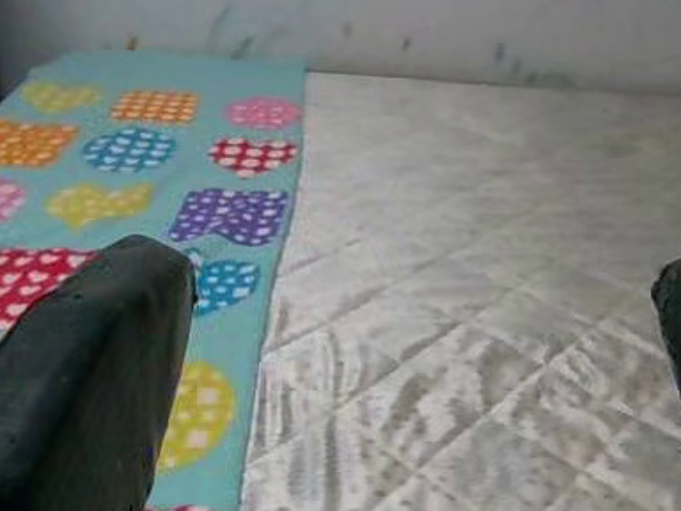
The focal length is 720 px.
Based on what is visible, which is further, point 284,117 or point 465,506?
point 284,117

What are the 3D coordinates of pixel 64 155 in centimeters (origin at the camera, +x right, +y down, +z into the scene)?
(-38.3, -14.0, 101.5)

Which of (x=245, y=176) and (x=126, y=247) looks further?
(x=245, y=176)

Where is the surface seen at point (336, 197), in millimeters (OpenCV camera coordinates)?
(-5, -79, 981)

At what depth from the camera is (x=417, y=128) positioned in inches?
47.83

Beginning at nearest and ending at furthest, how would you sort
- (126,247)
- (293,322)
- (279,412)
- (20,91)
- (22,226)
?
(126,247) < (279,412) < (293,322) < (22,226) < (20,91)

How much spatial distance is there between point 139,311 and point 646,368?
716 millimetres

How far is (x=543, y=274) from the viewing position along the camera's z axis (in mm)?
846

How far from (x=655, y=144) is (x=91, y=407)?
4.286ft

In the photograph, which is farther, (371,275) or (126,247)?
(371,275)

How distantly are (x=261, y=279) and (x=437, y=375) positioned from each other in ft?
0.751

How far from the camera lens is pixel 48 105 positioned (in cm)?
114.7

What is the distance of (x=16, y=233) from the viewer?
841 millimetres

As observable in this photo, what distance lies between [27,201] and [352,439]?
53.8 centimetres

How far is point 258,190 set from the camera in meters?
0.974

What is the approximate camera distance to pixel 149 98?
47.81 inches

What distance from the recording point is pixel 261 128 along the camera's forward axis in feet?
3.778

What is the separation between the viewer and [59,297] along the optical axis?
0.076m

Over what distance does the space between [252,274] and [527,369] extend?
1.025ft

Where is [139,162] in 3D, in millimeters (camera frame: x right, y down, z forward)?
(-280, -130, 1013)

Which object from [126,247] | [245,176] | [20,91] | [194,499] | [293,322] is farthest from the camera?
[20,91]

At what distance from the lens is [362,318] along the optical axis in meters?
0.756
